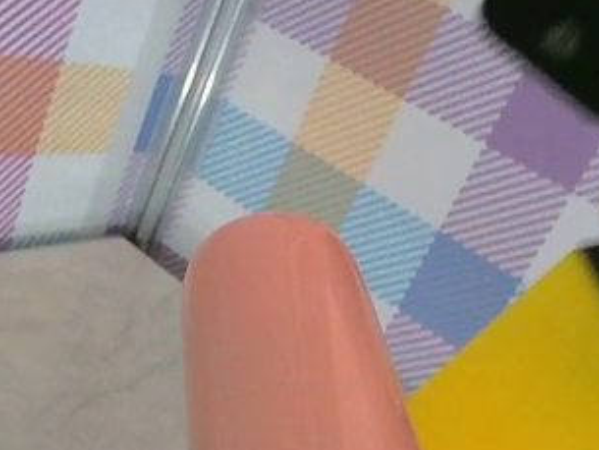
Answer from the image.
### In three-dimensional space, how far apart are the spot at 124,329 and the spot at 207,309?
Around 59 cm.

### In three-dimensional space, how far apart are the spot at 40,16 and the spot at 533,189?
Around 43 cm.

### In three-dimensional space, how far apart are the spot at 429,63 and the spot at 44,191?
Around 37 cm.

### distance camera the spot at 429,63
Estimated at 70 cm.

